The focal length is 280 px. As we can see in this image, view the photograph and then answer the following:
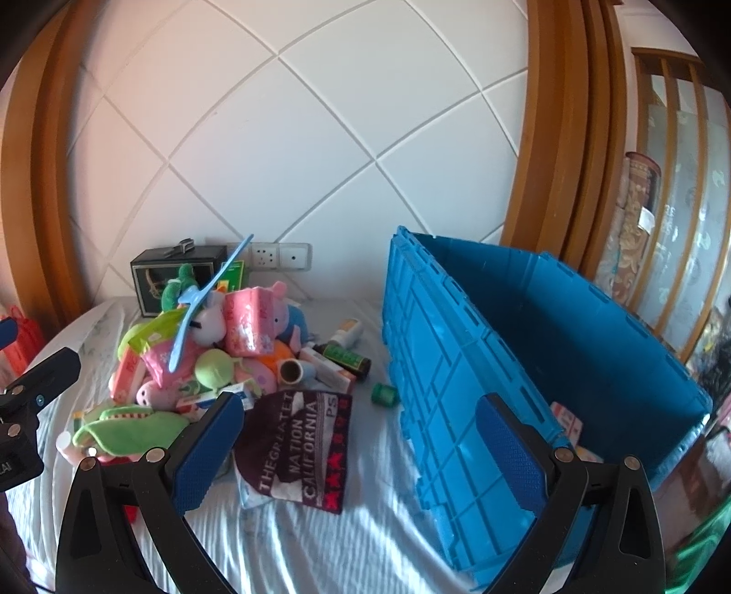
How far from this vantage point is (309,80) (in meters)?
0.53

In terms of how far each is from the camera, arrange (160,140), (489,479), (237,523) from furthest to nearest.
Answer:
(160,140)
(237,523)
(489,479)

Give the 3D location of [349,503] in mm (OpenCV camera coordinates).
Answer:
(-16, 280, 343)

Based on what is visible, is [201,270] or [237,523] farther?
[201,270]

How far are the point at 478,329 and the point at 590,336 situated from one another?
1.267 ft

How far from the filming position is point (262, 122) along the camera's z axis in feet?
1.87

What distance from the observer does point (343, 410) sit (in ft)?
1.45

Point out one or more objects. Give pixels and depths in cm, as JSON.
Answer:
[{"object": "green cap", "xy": [384, 394], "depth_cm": 51.0}, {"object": "blue crate", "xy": [457, 366], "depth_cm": 24.2}, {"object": "hat", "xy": [299, 450], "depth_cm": 39.3}]

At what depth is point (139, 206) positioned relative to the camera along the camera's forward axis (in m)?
0.59

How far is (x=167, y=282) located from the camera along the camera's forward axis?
0.55m

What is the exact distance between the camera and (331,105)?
1.893 feet

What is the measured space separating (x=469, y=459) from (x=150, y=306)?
2.659ft

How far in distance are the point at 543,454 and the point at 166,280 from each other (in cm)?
78.2

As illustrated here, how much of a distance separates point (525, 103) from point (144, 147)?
115.6cm

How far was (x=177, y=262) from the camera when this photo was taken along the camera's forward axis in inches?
23.10

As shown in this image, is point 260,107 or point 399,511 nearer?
point 399,511

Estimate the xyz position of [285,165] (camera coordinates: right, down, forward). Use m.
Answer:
(-0.195, -0.381, 0.644)

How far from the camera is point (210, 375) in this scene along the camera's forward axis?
0.38 metres
